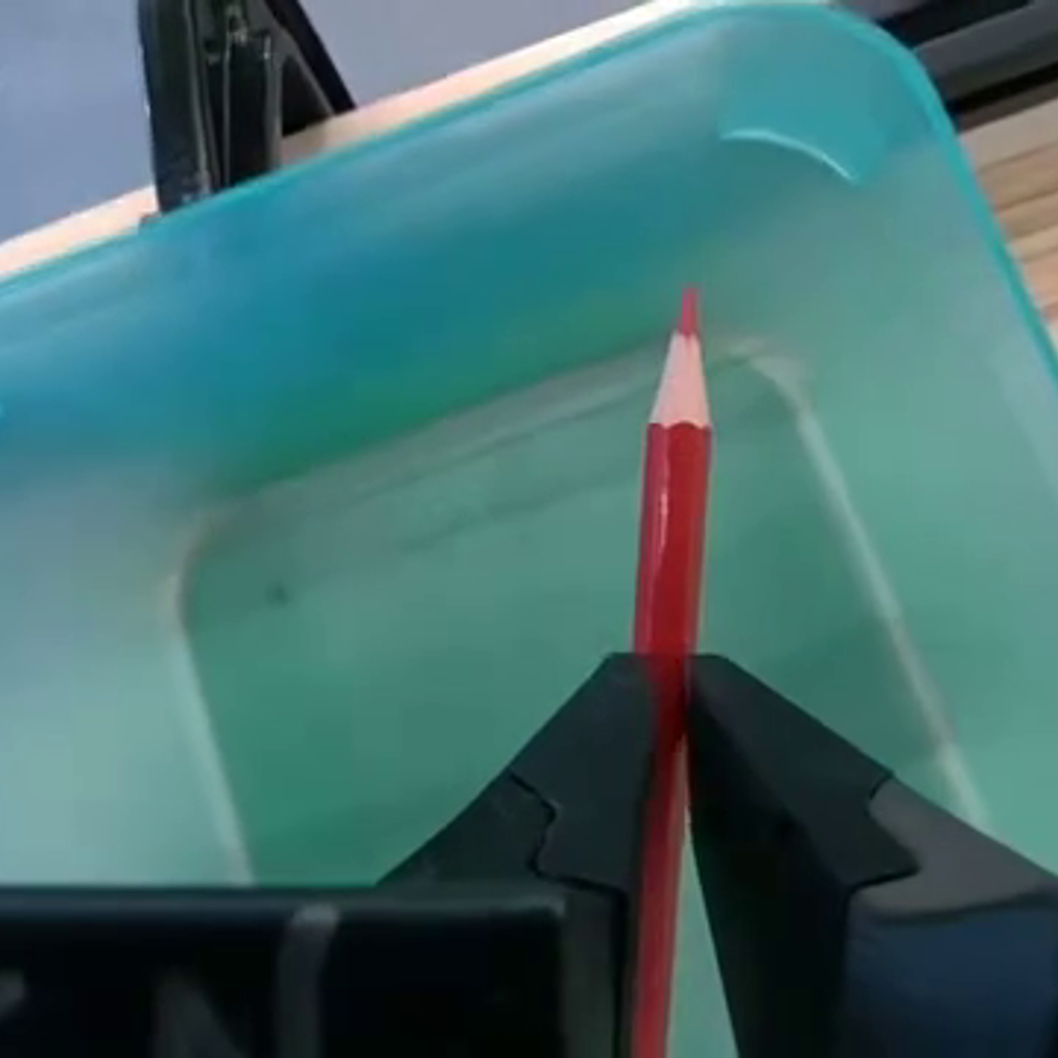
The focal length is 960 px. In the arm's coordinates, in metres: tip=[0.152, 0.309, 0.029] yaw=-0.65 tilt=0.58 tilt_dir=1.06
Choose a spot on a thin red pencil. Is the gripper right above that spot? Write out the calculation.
Thin red pencil: at (671, 559)
Going straight down, the gripper lands at: (682, 716)
Gap right in the picture ≈ -0.001 m
Gap up in the picture ≈ 0.013 m
Picture right, in the arm's axes = (cos(yaw), sin(yaw)) = (cos(-0.65), sin(-0.65)) = (0.796, -0.605)
Picture up, in the arm's axes = (-sin(yaw), cos(yaw)) = (0.605, 0.796)
Move = gap right × picture right + gap up × picture up = -0.001 × (0.796, -0.605) + 0.013 × (0.605, 0.796) = (0.007, 0.011) m
New position = tip + move = (0.152, 0.309) + (0.007, 0.011) = (0.159, 0.320) m
Length of the move = √(0.007² + 0.011²) = 0.013 m
Lined up (within 0.02 m)? 0.013 < 0.02, so yes
